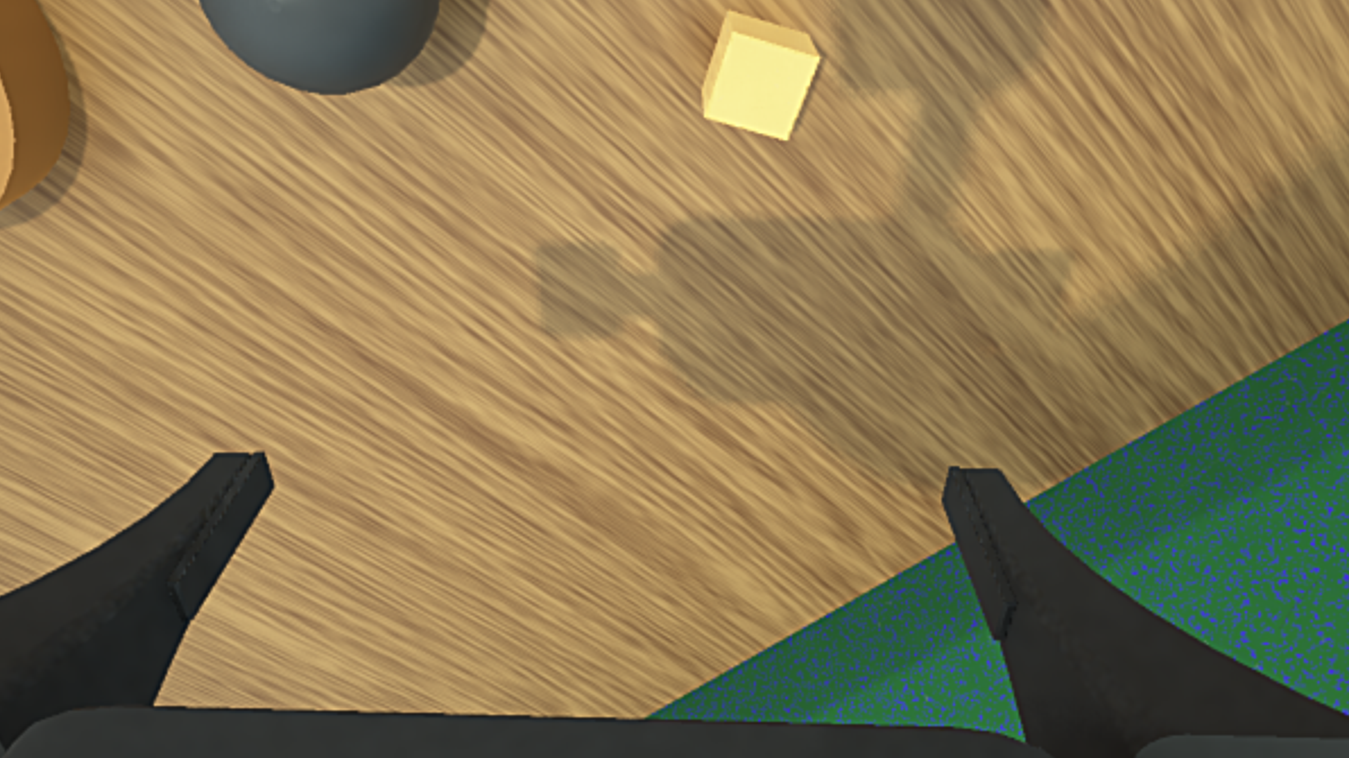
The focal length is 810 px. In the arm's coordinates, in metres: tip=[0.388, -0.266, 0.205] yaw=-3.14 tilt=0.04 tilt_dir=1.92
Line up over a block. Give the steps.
Block: pixel (759, 75)
Going straight down, the gripper lands at: (639, 116)
Error right in the picture ≈ 0.032 m
Error up in the picture ≈ 0.020 m
Picture right, in the arm's axes = (cos(yaw), sin(yaw)) = (cos(-3.14), sin(-3.14)) = (-1.000, -0.002)
Picture up, in the arm's axes = (-sin(yaw), cos(yaw)) = (0.002, -1.000)
Move = error right · picture right + error up · picture up = 0.032 · (-1.000, -0.002) + 0.020 · (0.002, -1.000) = (-0.032, -0.020) m
Goal = tip + move = (0.388, -0.266) + (-0.032, -0.020) = (0.356, -0.286) m
Length of the move = √((-0.032)² + (-0.020)²) = 0.038 m
Already lined up (within 0.02 m)? 0.038 ≥ 0.02, so no
